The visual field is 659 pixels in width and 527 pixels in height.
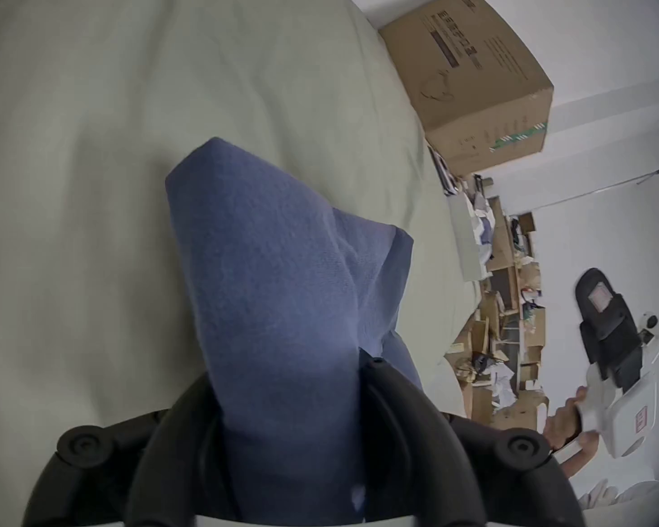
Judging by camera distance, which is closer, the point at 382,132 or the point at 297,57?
the point at 297,57

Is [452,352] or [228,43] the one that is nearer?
[228,43]

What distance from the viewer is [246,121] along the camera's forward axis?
16.3 cm

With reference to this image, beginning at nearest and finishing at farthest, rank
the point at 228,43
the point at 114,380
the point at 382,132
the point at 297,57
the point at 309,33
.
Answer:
1. the point at 114,380
2. the point at 228,43
3. the point at 297,57
4. the point at 309,33
5. the point at 382,132

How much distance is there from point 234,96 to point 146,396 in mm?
202

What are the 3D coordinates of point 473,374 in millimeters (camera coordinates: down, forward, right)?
(636, 1234, 815)

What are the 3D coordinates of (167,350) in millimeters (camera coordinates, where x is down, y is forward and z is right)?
(45, 105, -77)

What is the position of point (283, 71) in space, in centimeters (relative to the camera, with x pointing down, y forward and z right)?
(-19.5, 20.7, -4.3)

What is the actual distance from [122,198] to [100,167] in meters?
0.020

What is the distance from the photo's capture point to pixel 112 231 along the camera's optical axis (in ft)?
0.294

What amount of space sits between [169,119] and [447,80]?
0.934 metres

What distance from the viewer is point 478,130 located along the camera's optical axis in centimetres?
73.6

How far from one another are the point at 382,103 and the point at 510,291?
2518 mm

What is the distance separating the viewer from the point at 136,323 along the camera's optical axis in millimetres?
94

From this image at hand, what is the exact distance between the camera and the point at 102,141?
84mm

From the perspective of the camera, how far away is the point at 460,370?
1.270m

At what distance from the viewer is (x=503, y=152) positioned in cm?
89.1

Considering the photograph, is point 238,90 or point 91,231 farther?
point 238,90

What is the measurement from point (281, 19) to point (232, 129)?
0.231 metres

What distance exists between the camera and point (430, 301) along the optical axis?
428 millimetres

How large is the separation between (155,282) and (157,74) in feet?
0.430

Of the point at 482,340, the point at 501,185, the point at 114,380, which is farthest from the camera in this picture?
the point at 501,185

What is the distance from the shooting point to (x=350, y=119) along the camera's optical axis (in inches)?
11.94
